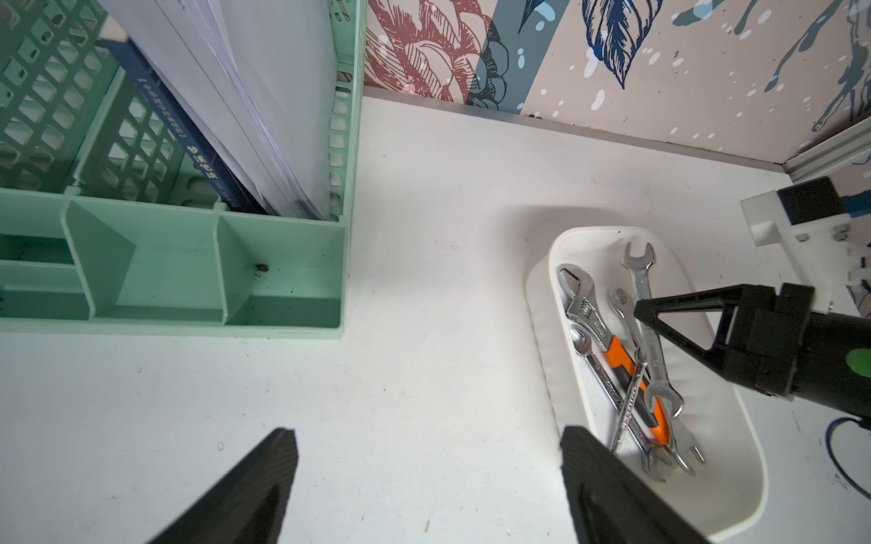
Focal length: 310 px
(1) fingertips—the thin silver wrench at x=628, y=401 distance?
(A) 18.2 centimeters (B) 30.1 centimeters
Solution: B
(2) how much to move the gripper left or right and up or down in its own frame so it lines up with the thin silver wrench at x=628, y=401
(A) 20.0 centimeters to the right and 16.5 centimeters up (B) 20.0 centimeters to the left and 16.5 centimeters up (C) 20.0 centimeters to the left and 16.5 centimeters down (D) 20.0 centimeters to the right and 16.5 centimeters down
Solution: D
